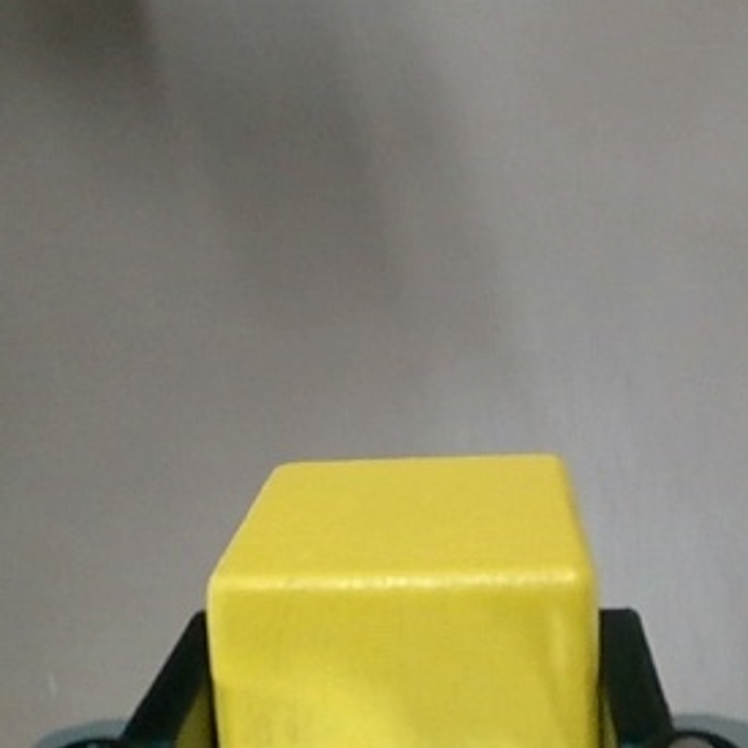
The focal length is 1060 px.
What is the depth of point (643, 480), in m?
0.404
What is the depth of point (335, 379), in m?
0.400
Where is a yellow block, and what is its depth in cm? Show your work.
Pixel: (403, 610)
Edge pixels: (215, 696), (596, 687)
Size in the image = sqrt((596 - 215)**2 + (696 - 687)**2) = 381 px
True size ~ 4.8 cm
Distance from the camera = focal length * true size / size in the image = 1060 * 4.8 / 381 = 13.4 cm
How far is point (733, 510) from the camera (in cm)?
40.5
